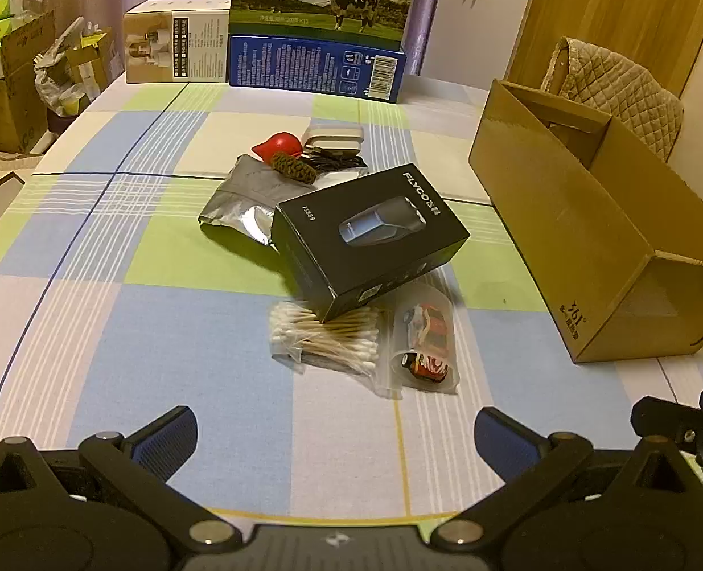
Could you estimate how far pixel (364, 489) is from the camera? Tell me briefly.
Maybe 0.230 m.
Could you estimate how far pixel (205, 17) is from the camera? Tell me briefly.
Maybe 0.527 m.
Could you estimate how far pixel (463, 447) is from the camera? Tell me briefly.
Maybe 0.259 m.
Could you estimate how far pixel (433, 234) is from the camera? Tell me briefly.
Maybe 0.297 m.
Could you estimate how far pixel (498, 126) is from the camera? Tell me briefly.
Maybe 0.456 m.
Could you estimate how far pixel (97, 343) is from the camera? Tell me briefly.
Maybe 0.265 m.
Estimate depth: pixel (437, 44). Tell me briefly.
Around 1.284 m.
